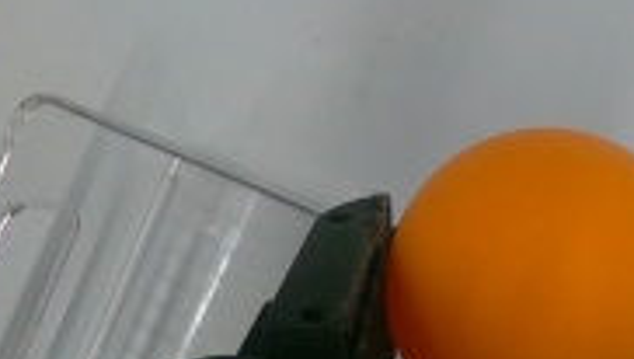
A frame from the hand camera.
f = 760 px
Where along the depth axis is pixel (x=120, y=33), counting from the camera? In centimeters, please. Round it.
34cm
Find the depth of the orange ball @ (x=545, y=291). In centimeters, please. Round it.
7cm
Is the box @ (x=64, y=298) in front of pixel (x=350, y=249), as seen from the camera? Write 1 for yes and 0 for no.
0
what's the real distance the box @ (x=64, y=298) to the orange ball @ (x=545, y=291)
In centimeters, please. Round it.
30cm
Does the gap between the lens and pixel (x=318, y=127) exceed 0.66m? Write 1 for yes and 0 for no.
0
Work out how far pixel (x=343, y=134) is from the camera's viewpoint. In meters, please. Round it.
0.29m
